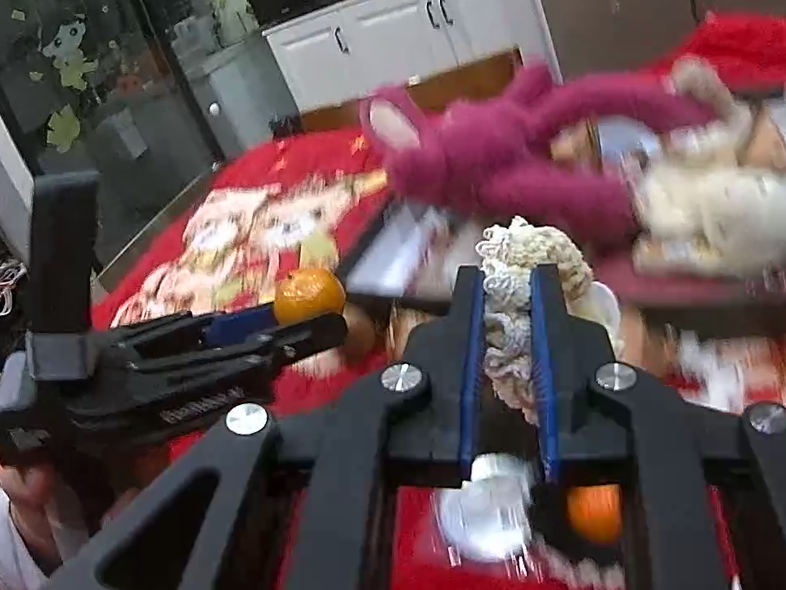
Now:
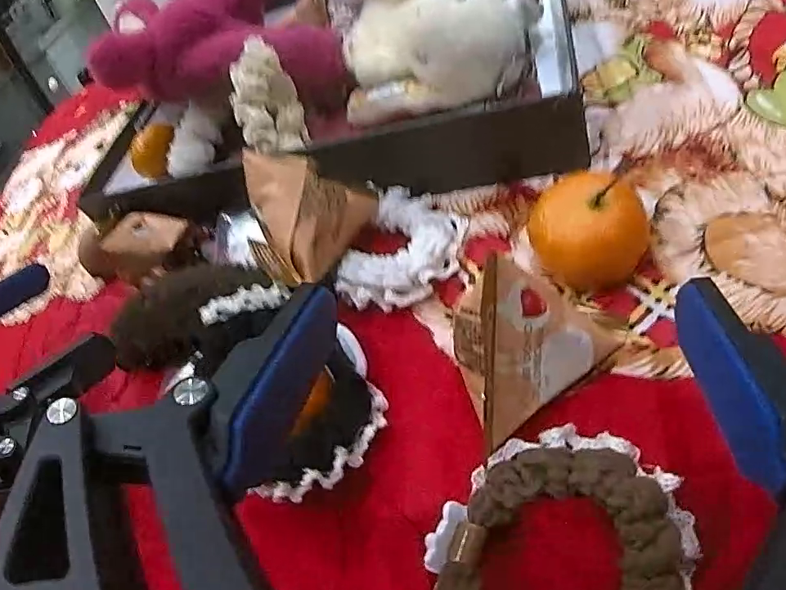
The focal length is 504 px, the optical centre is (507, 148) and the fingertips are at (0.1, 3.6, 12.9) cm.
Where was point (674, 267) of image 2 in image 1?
out of view
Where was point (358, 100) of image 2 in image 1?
[648, 252]
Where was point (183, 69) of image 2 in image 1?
[483, 194]
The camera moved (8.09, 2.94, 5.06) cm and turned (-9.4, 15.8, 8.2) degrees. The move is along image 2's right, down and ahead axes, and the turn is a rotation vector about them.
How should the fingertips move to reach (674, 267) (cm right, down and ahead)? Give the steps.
Match in image 1: out of view, so can't triangulate
Depth by eye: about 15.8 cm
Right of the camera: about 5.6 cm
Down from the camera: about 4.0 cm
Offset = (right, down, depth) - fingertips = (5.6, 4.0, 15.8) - (0.1, 3.6, 12.9) = (5.5, 0.4, 2.9) cm
Between the fingers? no
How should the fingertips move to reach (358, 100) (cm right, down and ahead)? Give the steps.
Match in image 1: (648, 252)
Lens distortion: too large to triangulate
Depth by eye: about 24.3 cm
Right of the camera: about -7.4 cm
Down from the camera: about -2.4 cm
Offset = (right, down, depth) - fingertips = (-7.4, -2.4, 24.3) - (0.1, 3.6, 12.9) = (-7.5, -6.0, 11.4) cm
Between the fingers? no
